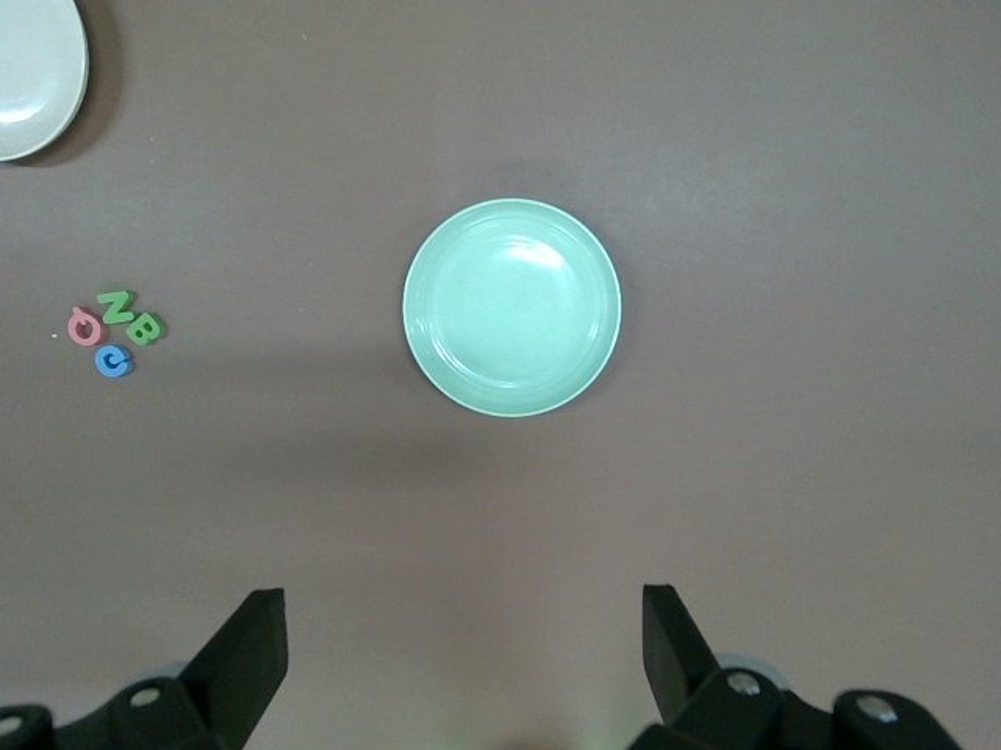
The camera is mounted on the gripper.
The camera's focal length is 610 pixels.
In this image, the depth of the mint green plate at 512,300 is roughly 57 centimeters.
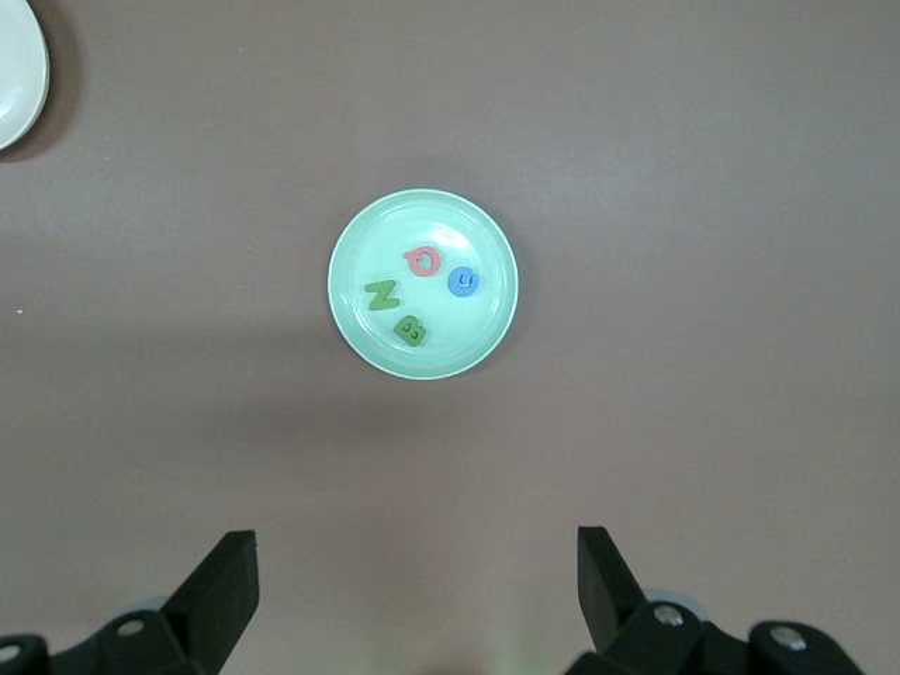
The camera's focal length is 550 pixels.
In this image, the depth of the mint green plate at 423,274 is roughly 58 centimeters.
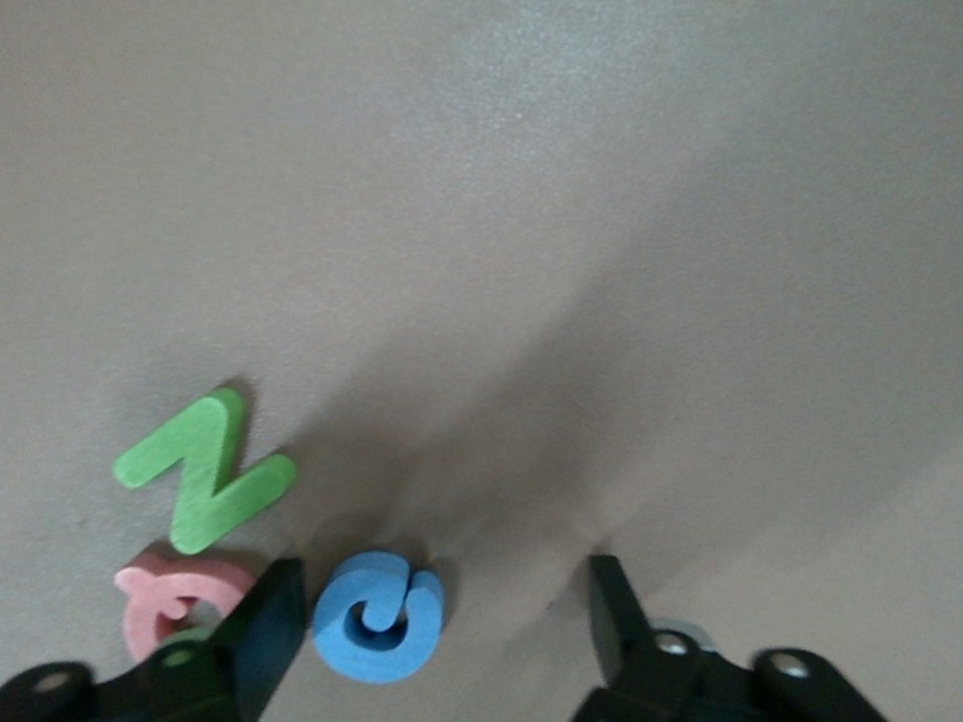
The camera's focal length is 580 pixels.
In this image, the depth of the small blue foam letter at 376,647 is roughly 14 centimeters.
